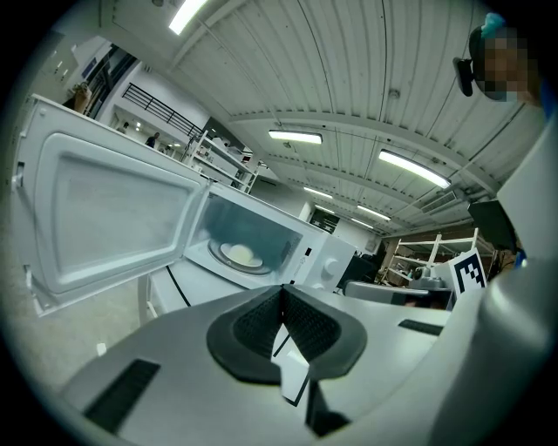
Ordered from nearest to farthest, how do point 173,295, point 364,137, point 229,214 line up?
1. point 173,295
2. point 229,214
3. point 364,137

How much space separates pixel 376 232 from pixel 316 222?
2231 mm

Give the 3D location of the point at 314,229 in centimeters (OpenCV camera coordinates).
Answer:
(8.4, 2.0, 32.6)

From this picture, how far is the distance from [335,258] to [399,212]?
4.650 meters

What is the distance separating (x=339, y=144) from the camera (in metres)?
2.373

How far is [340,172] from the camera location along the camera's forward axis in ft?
11.156

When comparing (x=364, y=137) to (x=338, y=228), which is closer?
(x=364, y=137)

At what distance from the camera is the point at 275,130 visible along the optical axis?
2.407 meters

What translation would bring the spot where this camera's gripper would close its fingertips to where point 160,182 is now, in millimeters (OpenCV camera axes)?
(-215, -121, 65)

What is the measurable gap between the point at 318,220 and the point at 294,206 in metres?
1.024

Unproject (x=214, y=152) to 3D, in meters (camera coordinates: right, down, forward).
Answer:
(-1.602, -1.651, 2.745)

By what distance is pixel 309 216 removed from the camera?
4.522m

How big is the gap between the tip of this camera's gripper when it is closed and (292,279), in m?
0.248

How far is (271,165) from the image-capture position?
14.539ft

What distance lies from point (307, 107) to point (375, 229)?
14.357 ft

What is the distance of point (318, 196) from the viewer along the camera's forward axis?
454.2 cm

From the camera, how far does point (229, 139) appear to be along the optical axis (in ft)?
11.805

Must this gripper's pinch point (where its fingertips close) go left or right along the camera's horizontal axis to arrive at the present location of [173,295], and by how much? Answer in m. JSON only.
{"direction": "left", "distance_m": 0.225}

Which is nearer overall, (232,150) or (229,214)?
(229,214)

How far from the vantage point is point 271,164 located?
14.415ft

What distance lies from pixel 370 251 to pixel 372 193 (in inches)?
79.59

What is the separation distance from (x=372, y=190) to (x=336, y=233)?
188.8 centimetres

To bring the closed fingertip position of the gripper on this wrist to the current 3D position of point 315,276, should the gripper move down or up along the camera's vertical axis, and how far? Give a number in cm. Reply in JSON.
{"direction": "down", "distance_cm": 9.5}

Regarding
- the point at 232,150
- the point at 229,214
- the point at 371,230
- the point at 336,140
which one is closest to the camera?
the point at 229,214

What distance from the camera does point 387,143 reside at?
5.464 ft

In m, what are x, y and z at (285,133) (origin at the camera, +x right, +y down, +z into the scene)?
(0.090, -1.727, 2.296)

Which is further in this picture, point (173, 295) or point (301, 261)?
point (301, 261)
